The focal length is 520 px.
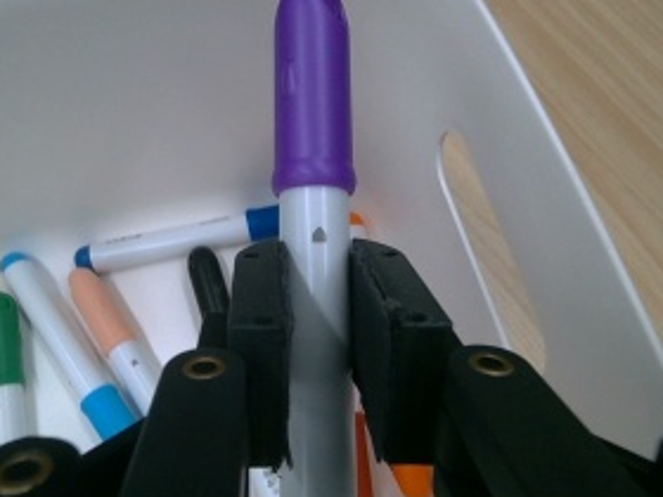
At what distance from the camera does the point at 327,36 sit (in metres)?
0.095

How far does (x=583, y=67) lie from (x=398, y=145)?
0.188 metres

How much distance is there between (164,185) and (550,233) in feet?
0.570

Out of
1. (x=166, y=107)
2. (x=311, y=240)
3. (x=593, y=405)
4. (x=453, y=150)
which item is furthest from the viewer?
(x=453, y=150)

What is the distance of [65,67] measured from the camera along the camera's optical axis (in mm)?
167

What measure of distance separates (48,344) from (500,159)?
0.208 meters

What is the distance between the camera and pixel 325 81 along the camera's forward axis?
0.309ft

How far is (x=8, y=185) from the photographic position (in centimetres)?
20.8

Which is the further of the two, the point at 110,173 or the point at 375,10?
the point at 110,173

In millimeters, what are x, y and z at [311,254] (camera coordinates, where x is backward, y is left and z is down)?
(-92, 4, 1)

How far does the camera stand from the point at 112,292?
0.247m

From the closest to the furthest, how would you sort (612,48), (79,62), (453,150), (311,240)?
(311,240) → (79,62) → (453,150) → (612,48)

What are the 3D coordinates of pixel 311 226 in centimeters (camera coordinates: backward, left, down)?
(-9.2, 0.4, -0.4)

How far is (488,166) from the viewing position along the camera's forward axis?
6.22 inches

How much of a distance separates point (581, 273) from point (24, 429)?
0.730 feet

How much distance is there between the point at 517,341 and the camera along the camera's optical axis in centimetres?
26.2

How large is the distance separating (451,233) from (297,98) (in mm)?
112

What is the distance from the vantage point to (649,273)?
28.2 centimetres

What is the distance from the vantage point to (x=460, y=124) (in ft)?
0.549

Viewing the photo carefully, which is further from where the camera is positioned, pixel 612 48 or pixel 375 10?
pixel 612 48

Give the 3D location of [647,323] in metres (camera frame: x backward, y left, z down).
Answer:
(-0.113, -0.064, 0.015)

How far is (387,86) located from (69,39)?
0.372 ft
